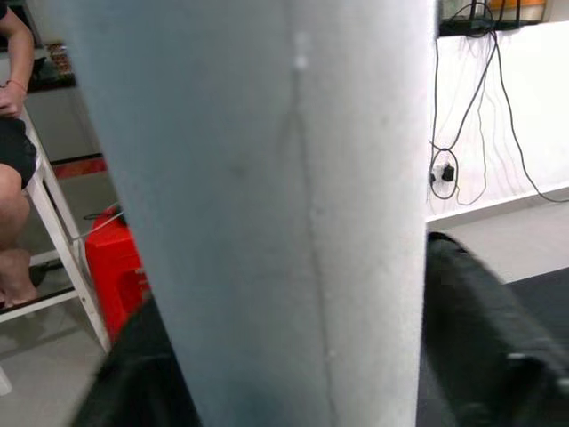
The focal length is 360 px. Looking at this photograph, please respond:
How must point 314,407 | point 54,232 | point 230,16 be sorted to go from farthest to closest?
point 54,232
point 314,407
point 230,16

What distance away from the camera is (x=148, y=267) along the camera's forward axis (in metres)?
0.06

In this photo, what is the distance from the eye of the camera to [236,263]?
54mm

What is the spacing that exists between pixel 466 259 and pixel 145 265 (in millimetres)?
64

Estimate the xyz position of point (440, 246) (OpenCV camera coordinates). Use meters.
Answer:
(0.035, 0.008, 0.081)

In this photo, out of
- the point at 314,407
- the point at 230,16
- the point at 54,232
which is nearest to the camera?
the point at 230,16

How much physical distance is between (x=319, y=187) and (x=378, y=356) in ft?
0.10

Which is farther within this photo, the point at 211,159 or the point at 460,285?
the point at 460,285

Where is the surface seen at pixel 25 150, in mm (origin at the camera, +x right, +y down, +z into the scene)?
(-704, -164, 977)

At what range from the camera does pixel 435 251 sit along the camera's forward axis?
79 mm

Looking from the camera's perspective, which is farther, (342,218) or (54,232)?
(54,232)

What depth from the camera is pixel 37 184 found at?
102.8 centimetres

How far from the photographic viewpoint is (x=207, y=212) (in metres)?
0.05

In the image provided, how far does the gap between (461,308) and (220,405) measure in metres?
0.05

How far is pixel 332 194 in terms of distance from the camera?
4.9cm

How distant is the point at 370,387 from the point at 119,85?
0.199 feet

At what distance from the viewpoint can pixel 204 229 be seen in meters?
0.05

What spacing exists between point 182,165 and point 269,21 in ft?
0.07

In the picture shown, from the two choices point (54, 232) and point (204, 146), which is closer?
point (204, 146)

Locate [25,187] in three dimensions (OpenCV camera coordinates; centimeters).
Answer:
(-69.6, -6.4, 96.7)

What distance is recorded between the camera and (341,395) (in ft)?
0.20

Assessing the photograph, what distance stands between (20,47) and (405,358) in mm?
1412

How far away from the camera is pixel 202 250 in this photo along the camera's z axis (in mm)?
54
